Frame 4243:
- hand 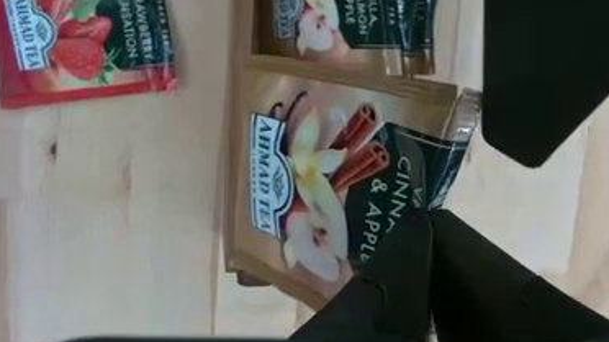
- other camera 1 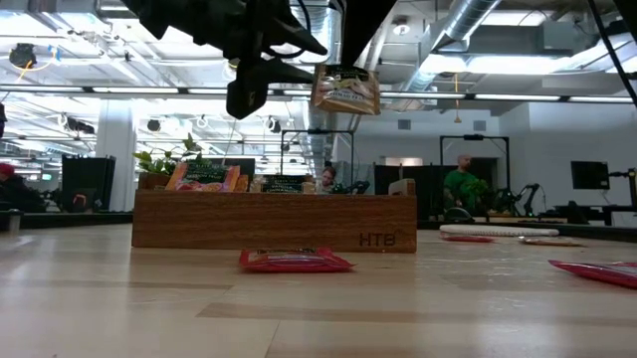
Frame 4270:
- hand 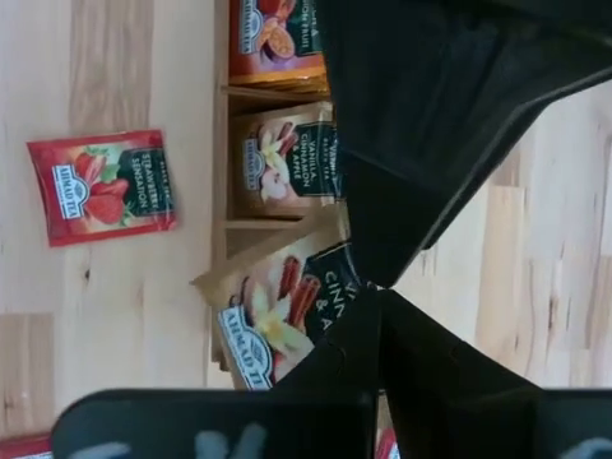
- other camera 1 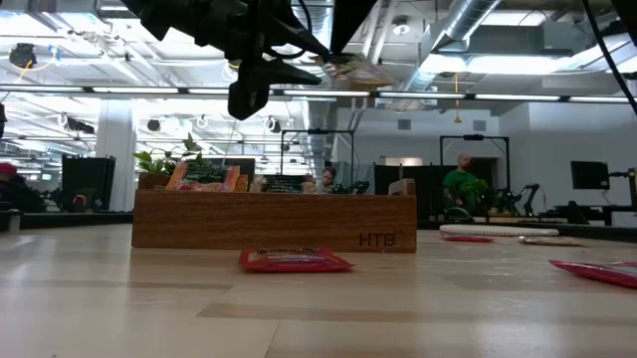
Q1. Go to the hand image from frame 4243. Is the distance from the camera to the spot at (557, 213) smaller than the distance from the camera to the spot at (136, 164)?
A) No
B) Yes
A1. A) No

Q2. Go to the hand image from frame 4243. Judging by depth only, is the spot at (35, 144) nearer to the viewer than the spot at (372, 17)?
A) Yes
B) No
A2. B) No

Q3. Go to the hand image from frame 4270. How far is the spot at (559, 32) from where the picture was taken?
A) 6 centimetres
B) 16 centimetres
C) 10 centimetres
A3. A) 6 centimetres

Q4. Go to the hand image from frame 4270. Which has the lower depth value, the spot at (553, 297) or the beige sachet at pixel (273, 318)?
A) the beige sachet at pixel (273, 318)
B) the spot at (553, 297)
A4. A) the beige sachet at pixel (273, 318)

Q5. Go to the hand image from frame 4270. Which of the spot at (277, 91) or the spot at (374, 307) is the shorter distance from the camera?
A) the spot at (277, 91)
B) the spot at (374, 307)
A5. B) the spot at (374, 307)

